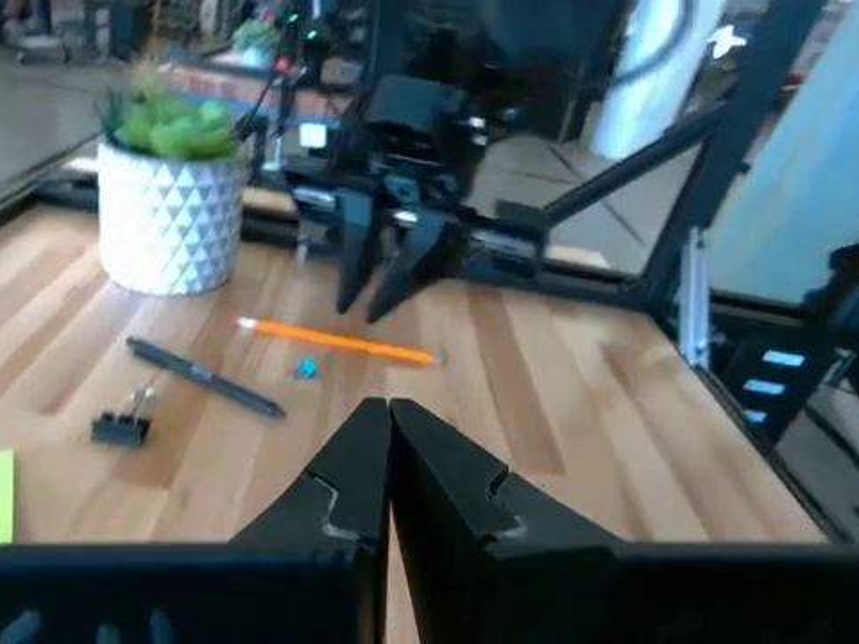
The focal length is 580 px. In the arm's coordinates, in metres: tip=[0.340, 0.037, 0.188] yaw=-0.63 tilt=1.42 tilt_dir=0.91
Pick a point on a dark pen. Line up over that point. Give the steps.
Dark pen: pixel (145, 349)
Going straight down, the gripper lands: below the picture
Error right in the picture ≈ -0.138 m
Error up in the picture ≈ 0.304 m
Picture right, in the arm's axes = (cos(yaw), sin(yaw)) = (cos(-0.63), sin(-0.63)) = (0.808, -0.589)
Picture up, in the arm's axes = (-sin(yaw), cos(yaw)) = (0.589, 0.808)
Move = error right × picture right + error up × picture up = -0.138 × (0.808, -0.589) + 0.304 × (0.589, 0.808) = (0.068, 0.327) m
Goal = tip + move = (0.340, 0.037) + (0.068, 0.327) = (0.408, 0.364) m
Distance to move = √(0.068² + 0.327²) = 0.334 m
Lined up to begin with (within 0.02 m)? 0.334 ≥ 0.02, so no
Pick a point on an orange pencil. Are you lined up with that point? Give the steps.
Orange pencil: pixel (267, 328)
Going straight down, the gripper lands: below the picture
Error right in the picture ≈ -0.049 m
Error up in the picture ≈ 0.369 m
Picture right, in the arm's axes = (cos(yaw), sin(yaw)) = (cos(-0.63), sin(-0.63)) = (0.808, -0.589)
Picture up, in the arm's axes = (-sin(yaw), cos(yaw)) = (0.589, 0.808)
Move = error right × picture right + error up × picture up = -0.049 × (0.808, -0.589) + 0.369 × (0.589, 0.808) = (0.178, 0.327) m
Goal = tip + move = (0.340, 0.037) + (0.178, 0.327) = (0.518, 0.364) m
Distance to move = √(0.178² + 0.327²) = 0.372 m
Lined up (within 0.02 m)? 0.372 ≥ 0.02, so no
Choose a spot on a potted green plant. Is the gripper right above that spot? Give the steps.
Potted green plant: pixel (172, 167)
Going straight down, the gripper lands: below the picture
Error right in the picture ≈ -0.143 m
Error up in the picture ≈ 0.397 m
Picture right, in the arm's axes = (cos(yaw), sin(yaw)) = (cos(-0.63), sin(-0.63)) = (0.808, -0.589)
Picture up, in the arm's axes = (-sin(yaw), cos(yaw)) = (0.589, 0.808)
Move = error right × picture right + error up × picture up = -0.143 × (0.808, -0.589) + 0.397 × (0.589, 0.808) = (0.118, 0.405) m
Goal = tip + move = (0.340, 0.037) + (0.118, 0.405) = (0.458, 0.442) m
Distance to move = √(0.118² + 0.405²) = 0.422 m
Lined up (within 0.02 m)? 0.422 ≥ 0.02, so no
